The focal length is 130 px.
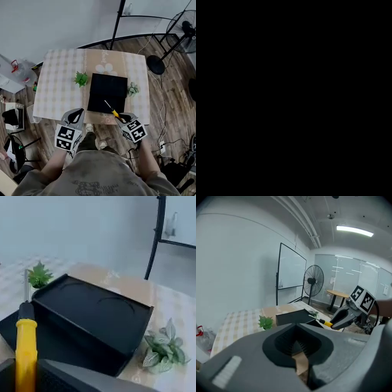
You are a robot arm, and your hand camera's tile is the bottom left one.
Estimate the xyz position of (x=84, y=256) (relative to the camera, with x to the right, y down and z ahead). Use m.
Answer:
(-0.103, -0.327, 1.157)

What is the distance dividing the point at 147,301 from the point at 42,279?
1.086ft

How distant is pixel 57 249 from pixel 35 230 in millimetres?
254

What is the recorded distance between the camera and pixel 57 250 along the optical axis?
42.77 inches

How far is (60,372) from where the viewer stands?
0.077m

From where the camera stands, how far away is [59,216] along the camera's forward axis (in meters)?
0.919

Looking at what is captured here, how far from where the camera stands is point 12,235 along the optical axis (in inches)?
37.05

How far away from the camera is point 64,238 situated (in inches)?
40.72

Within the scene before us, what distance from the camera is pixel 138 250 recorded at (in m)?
1.134

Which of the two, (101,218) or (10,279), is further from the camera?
(101,218)

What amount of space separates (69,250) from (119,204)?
0.531 metres

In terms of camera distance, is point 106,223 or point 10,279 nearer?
point 10,279

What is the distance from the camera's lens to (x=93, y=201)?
89.7 cm

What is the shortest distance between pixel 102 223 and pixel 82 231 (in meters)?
0.165

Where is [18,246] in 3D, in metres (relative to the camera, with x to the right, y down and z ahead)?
(-0.685, -0.458, 1.013)

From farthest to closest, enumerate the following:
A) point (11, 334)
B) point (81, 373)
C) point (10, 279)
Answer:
1. point (10, 279)
2. point (11, 334)
3. point (81, 373)

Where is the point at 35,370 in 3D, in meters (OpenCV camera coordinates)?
(-0.044, 0.063, 0.089)

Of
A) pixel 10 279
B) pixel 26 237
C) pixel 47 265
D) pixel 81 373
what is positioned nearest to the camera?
pixel 81 373

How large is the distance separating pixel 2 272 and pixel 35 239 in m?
0.613

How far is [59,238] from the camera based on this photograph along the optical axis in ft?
3.369

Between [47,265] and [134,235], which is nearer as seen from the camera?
[47,265]

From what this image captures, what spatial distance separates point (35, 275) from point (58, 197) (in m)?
0.812

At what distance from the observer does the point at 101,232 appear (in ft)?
3.433
